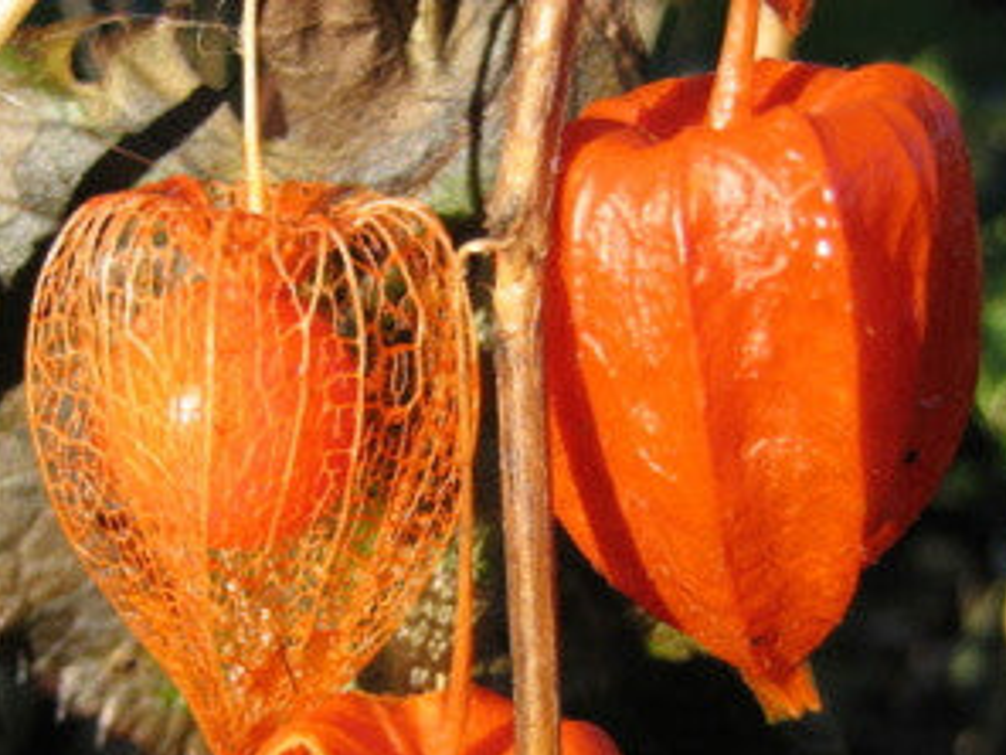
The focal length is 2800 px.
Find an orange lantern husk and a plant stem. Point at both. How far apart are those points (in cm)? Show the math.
Orange lantern husk: at (756, 348), depth: about 22.0 cm
Plant stem: at (463, 620), depth: about 23.2 cm
Difference across the image: about 3.1 cm
Depth difference = 23.2 - 22.0 = 1.2 cm
Straight-line distance = sqrt(difference across the image^2 + depth difference^2) = sqrt(3.1^2 + 1.2^2) = 3.3 cm
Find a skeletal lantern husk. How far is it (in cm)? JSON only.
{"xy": [253, 430], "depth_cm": 23.7}
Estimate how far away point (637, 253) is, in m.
0.219
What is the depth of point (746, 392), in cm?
22.1
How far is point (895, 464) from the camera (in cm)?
22.5
